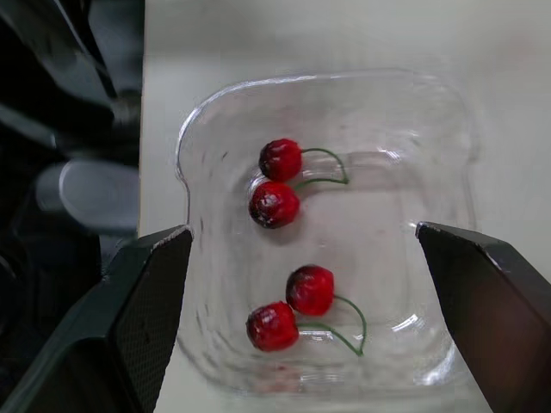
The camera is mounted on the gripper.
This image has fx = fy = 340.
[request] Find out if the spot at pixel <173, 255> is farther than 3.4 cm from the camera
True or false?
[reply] true
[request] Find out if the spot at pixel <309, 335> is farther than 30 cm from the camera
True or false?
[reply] false
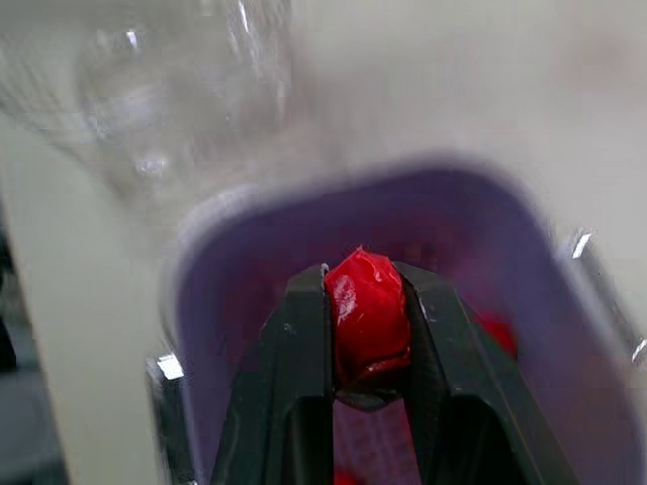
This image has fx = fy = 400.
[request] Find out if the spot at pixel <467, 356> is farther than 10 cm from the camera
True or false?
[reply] false
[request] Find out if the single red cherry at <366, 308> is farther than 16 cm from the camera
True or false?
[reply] false
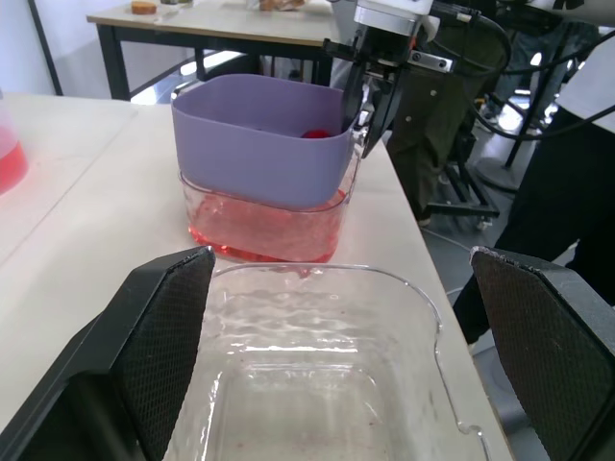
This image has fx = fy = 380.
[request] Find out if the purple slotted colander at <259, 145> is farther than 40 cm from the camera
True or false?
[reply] false
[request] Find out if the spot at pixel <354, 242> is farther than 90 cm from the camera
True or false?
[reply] false
